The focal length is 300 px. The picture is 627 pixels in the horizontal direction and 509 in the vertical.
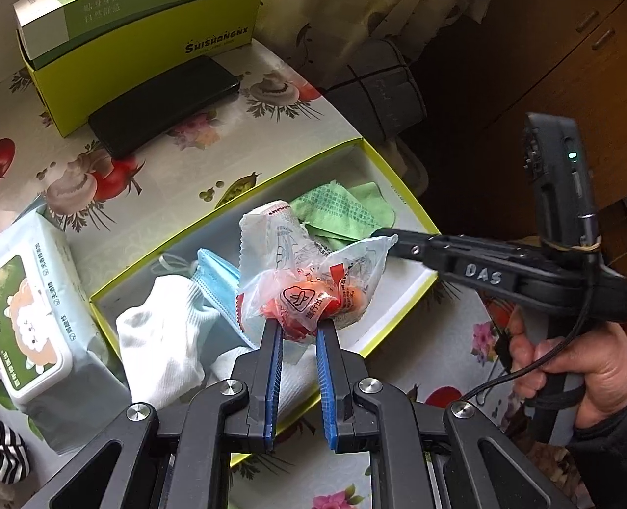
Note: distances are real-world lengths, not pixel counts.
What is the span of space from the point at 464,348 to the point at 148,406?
318 millimetres

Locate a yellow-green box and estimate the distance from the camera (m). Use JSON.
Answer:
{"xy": [151, 65], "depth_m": 0.243}

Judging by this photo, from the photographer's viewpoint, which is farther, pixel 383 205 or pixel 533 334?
pixel 383 205

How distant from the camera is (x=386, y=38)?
618 mm

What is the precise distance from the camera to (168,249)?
0.20 m

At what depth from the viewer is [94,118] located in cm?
22.5

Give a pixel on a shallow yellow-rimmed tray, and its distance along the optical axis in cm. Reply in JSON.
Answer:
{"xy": [229, 212], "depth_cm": 22.3}

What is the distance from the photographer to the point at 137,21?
17.9cm

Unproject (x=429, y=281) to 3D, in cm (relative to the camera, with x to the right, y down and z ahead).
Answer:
(10.7, 2.5, 26.4)

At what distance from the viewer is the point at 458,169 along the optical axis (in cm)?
89.7

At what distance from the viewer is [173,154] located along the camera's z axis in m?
0.25

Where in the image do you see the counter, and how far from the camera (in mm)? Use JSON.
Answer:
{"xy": [180, 178], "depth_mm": 248}

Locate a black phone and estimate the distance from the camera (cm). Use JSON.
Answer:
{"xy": [166, 107], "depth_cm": 25.4}

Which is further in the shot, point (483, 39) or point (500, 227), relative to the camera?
point (500, 227)

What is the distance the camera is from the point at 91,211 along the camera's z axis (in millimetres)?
211

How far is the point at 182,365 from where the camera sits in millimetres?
149

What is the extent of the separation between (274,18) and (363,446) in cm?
45.3

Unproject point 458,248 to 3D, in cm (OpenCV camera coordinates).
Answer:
(7.8, -0.3, 14.8)

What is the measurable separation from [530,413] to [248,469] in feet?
0.71

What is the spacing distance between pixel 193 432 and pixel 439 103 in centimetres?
100.6

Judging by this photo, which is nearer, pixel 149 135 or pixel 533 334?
pixel 533 334
